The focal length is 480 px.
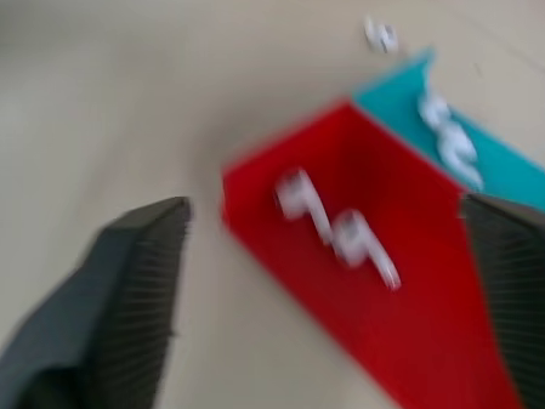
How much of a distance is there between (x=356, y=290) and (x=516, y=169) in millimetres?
123

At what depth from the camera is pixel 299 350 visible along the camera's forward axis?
0.20 metres

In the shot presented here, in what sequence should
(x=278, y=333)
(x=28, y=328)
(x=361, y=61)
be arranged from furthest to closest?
(x=361, y=61)
(x=278, y=333)
(x=28, y=328)

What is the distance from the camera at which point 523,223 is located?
0.08 m

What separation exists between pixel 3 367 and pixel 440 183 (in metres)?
0.18

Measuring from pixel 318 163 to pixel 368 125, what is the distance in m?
0.03

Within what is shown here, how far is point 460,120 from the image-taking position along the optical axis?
27.2cm

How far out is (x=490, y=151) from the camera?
262 mm

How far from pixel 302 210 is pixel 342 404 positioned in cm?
8.7

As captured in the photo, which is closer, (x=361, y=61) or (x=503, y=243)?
(x=503, y=243)

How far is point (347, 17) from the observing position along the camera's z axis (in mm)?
345

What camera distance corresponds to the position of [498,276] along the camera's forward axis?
84 mm

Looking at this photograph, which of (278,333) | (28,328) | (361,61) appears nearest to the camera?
(28,328)

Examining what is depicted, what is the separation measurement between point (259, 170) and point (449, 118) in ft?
0.42

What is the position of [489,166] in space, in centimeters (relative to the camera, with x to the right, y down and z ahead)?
(12.0, -2.1, 25.5)

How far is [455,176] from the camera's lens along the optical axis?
9.67 inches

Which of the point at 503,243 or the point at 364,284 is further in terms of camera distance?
the point at 364,284

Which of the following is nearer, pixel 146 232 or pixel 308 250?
pixel 146 232

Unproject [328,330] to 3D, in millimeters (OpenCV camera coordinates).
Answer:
(23, 52, 199)

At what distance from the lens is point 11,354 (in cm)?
6.4

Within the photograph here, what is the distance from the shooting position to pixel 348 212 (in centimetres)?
22.5

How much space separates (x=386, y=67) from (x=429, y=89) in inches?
1.35

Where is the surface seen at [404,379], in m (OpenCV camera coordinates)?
(0.051, 0.068, 0.186)
